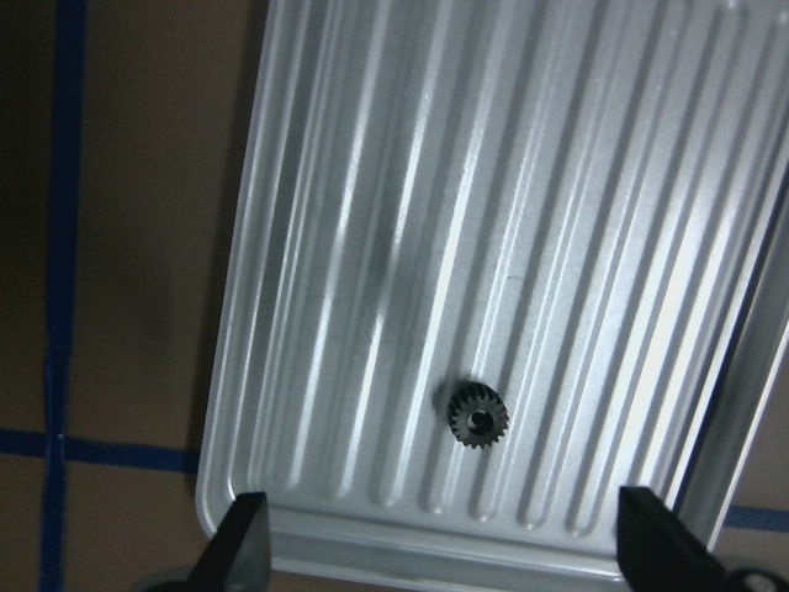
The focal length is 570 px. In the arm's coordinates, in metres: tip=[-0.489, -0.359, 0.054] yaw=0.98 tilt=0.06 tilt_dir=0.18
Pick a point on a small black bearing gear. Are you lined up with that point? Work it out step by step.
Small black bearing gear: pixel (477, 412)
Going straight down, the gripper lands at: (421, 422)
Gap right in the image ≈ 0.019 m
Gap up in the image ≈ 0.007 m
Image right, in the arm's axes = (cos(yaw), sin(yaw)) = (cos(0.98), sin(0.98)) = (0.557, 0.830)
Image up, in the arm's axes = (-sin(yaw), cos(yaw)) = (-0.830, 0.557)
Move = gap right * image right + gap up * image up = 0.019 * (0.557, 0.830) + 0.007 * (-0.830, 0.557) = (0.005, 0.020) m
New position = tip + move = (-0.489, -0.359) + (0.005, 0.020) = (-0.484, -0.339) m
Distance to move = sqrt(0.005^2 + 0.020^2) = 0.021 m
Lined up (within 0.02 m)? 0.021 >= 0.02, so no
